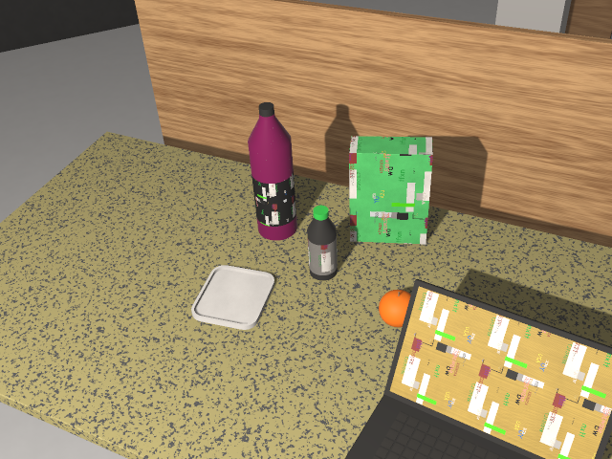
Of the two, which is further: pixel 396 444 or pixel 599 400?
pixel 396 444

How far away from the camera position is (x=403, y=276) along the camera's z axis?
146.7 centimetres

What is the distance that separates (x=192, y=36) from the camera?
193.7 cm

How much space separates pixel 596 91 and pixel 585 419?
778mm

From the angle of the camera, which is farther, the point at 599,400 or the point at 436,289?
the point at 436,289

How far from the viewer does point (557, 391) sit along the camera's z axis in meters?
1.104

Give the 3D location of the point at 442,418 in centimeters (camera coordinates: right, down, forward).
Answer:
(22.3, 31.0, 119.2)

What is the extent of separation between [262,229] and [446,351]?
0.542 meters

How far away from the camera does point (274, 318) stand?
139.4 cm

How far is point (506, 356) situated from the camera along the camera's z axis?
1.134 meters

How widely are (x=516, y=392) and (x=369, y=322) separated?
12.91 inches

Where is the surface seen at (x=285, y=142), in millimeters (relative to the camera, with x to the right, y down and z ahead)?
(-41, -172, 1430)

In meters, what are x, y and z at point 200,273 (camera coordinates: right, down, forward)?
(-0.222, 0.093, 1.500)

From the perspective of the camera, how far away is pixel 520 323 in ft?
3.674

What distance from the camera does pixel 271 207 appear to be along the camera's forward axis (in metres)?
1.511

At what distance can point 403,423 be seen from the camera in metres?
1.190

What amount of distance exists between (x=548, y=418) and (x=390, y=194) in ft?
1.761

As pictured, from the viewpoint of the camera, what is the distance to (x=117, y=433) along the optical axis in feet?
3.966

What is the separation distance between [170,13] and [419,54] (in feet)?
2.264

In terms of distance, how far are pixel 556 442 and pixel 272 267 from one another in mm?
646

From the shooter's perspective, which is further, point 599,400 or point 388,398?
point 388,398
